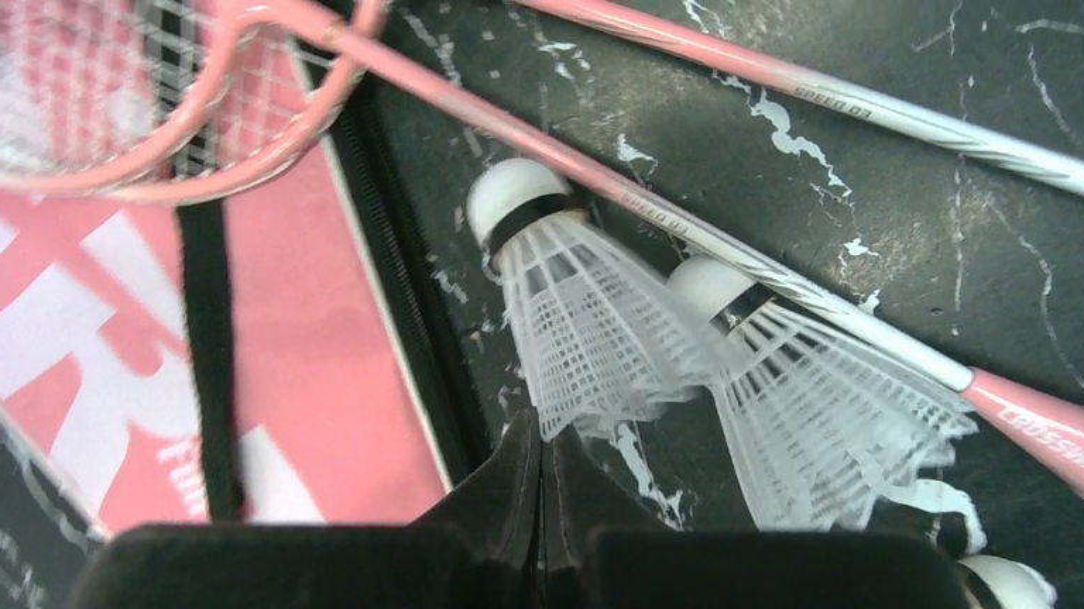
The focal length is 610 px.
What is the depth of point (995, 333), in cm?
17.6
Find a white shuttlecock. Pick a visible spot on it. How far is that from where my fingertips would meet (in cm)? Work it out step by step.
Where the fingertips would meet: at (543, 426), depth ≈ 14.9 cm
White shuttlecock: at (638, 348), depth ≈ 17.5 cm
Ahead = object depth - fingertip depth = 17.5 - 14.9 = 2.6 cm
Right of the fingertips ≈ 2.7 cm
Down from the fingertips ≈ -1.9 cm
Straight-line distance = √(ahead² + right² + down²) = √(2.6² + 2.7² + (-1.9)²) = 4.2 cm
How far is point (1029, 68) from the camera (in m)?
0.154
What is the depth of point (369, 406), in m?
0.212
